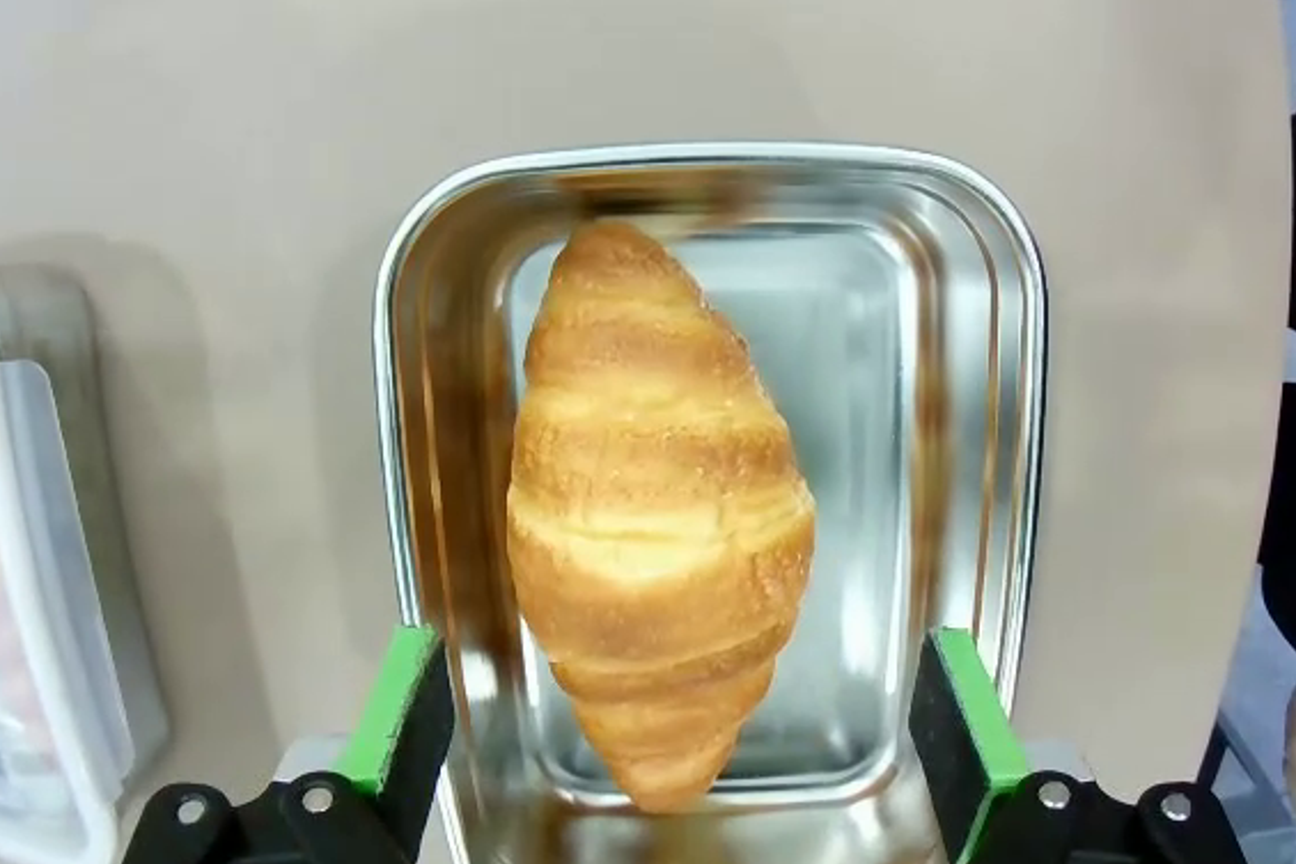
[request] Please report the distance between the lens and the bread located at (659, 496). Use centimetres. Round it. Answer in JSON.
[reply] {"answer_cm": 16}
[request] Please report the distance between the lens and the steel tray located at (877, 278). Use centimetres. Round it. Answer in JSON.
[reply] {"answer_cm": 20}
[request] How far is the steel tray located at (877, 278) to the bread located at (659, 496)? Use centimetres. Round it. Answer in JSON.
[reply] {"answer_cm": 8}
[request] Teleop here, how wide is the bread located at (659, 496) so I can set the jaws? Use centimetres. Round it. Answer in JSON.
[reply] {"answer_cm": 7}
